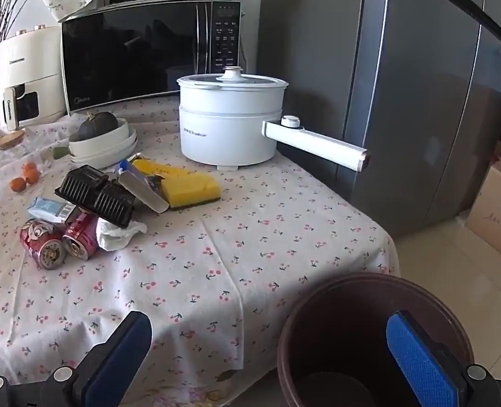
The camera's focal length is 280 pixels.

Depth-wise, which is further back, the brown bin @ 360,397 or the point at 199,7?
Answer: The point at 199,7.
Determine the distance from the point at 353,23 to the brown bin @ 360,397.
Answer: ~30.7 in.
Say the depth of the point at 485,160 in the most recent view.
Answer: ~35.0 in.
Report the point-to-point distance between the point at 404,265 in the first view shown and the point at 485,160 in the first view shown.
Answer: ~25.9 in.
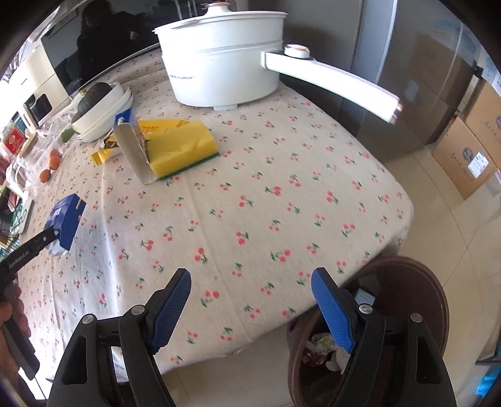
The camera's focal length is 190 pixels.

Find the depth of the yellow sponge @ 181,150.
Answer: ~8.4 in.
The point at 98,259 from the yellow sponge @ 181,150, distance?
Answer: ~7.3 in.
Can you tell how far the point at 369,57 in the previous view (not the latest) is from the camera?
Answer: ~19.2 in.
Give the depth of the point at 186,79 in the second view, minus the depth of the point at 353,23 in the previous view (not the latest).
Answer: -10.2 in.
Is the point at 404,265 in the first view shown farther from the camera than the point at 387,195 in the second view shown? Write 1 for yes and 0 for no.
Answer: 1
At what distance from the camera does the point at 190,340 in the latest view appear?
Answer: ~5.7 in.
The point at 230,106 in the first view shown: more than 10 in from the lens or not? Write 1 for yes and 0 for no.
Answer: 1
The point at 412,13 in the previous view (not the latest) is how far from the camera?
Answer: ~16.7 in.
